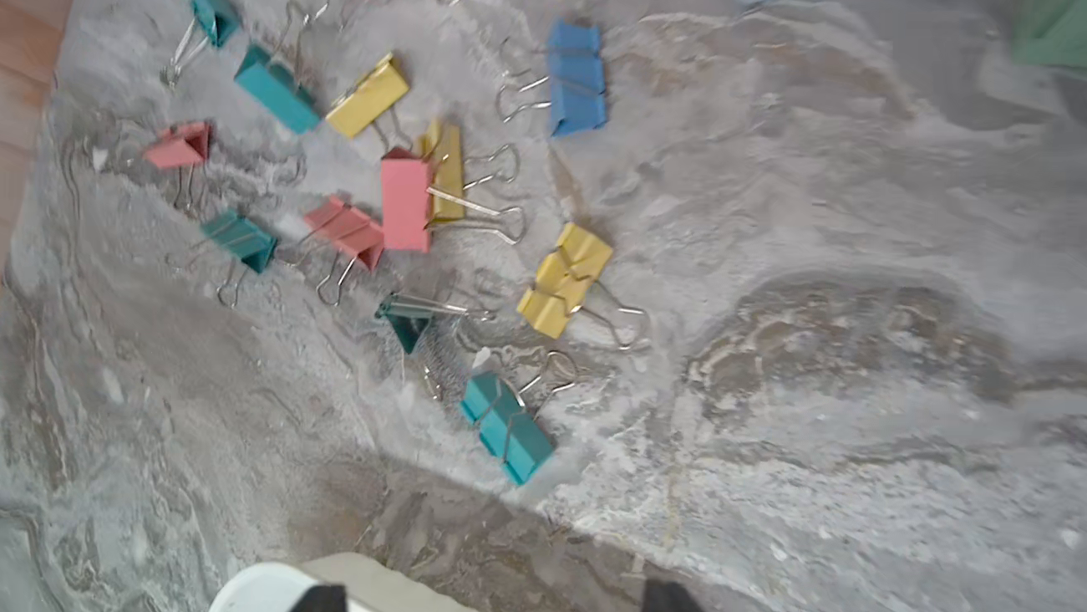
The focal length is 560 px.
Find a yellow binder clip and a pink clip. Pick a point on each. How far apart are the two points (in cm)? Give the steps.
Yellow binder clip: pixel (383, 84), depth: about 34.2 cm
Pink clip: pixel (406, 171), depth: about 30.0 cm
Difference in the image plane: about 6.1 cm
Depth difference = 34.2 - 30.0 = 4.2 cm
Distance = sqrt(difference in the image plane^2 + depth difference^2) = sqrt(6.1^2 + 4.2^2) = 7.4 cm
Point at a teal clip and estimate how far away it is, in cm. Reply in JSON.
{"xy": [266, 78], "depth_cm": 34.9}
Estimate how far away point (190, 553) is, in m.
0.376
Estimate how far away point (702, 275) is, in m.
0.263
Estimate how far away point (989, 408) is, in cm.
21.3
